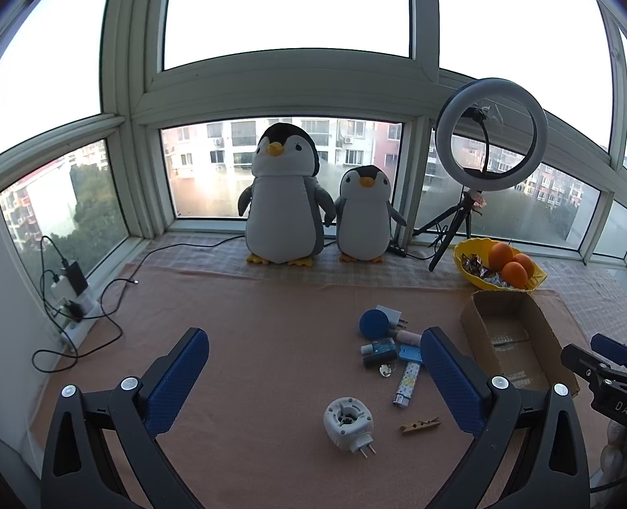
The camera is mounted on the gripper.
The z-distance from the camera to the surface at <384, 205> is 20.2 inches.
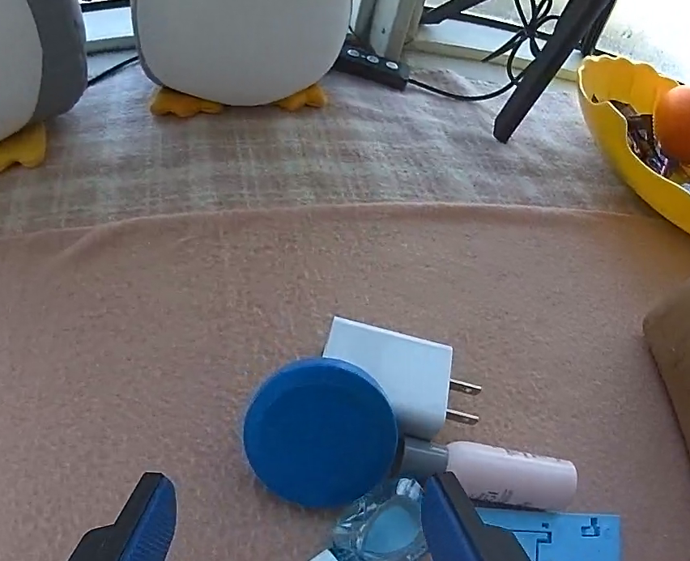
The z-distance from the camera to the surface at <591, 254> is 10.6 inches.
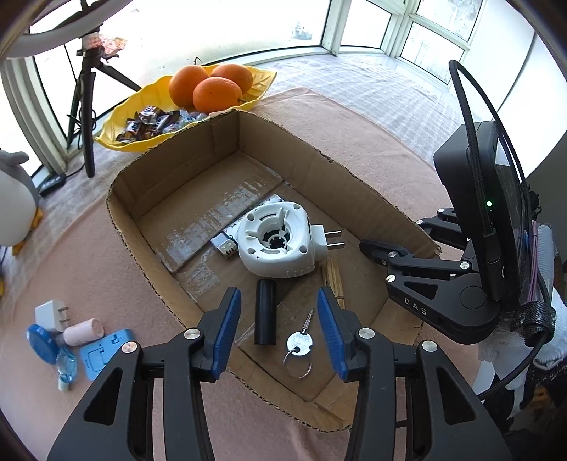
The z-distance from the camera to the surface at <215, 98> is 9.7 inches.
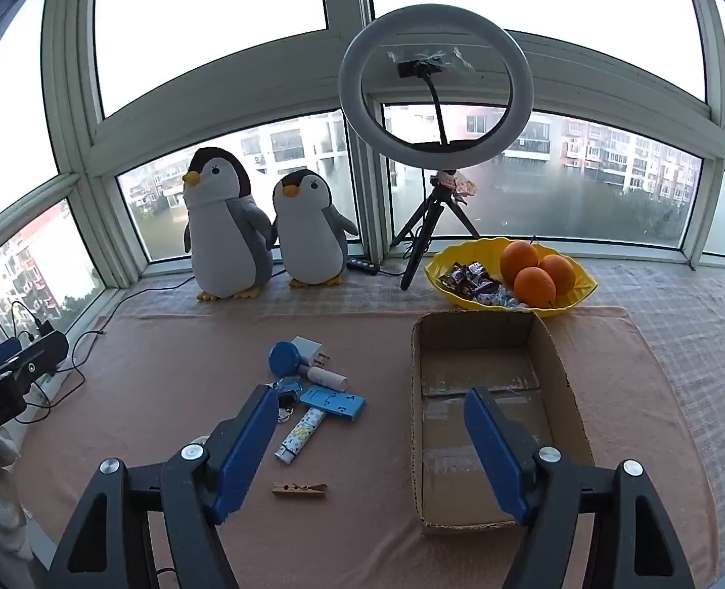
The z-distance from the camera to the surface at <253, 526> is 9.5 inches.
